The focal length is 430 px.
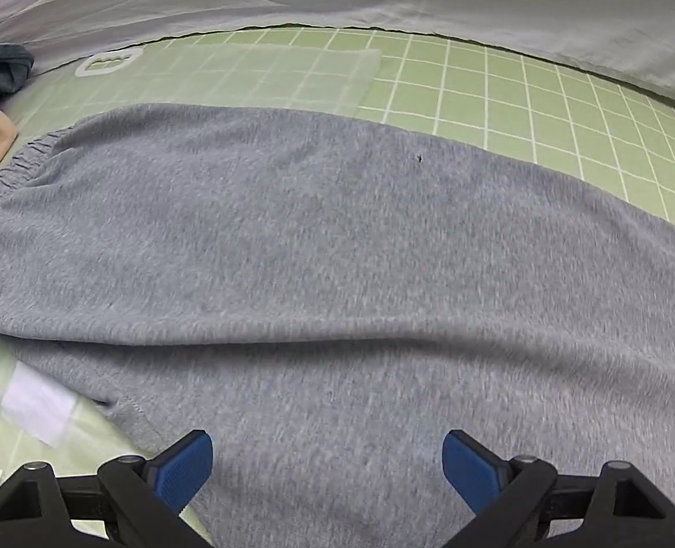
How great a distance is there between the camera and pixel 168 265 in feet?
0.74

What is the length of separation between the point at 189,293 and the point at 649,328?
27.2cm

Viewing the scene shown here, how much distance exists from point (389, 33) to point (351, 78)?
4.23 inches

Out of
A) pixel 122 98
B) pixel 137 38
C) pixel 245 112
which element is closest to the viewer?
pixel 245 112

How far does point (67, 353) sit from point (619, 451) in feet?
0.96

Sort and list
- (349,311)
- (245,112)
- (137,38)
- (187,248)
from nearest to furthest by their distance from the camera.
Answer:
1. (349,311)
2. (187,248)
3. (245,112)
4. (137,38)

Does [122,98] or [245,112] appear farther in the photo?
[122,98]

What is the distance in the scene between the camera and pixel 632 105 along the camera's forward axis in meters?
0.35

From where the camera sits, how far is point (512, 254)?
23.2 cm

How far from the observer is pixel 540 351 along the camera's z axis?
0.605 ft

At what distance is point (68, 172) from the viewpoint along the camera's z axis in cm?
29.2

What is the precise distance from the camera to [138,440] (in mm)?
176

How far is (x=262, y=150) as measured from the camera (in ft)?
0.92

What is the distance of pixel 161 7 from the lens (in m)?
0.42

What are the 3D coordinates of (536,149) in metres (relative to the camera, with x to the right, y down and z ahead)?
(0.154, -0.102, 0.303)

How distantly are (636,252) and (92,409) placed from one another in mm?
346

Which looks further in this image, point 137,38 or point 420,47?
point 137,38

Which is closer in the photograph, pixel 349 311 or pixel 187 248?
pixel 349 311

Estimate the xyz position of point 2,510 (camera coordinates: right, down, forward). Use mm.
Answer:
(-72, 47, 60)

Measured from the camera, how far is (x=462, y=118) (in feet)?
1.06

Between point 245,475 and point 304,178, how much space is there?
171 mm

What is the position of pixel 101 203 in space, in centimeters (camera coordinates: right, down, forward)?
(-16.2, -5.4, 26.5)

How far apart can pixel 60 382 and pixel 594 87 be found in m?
0.52
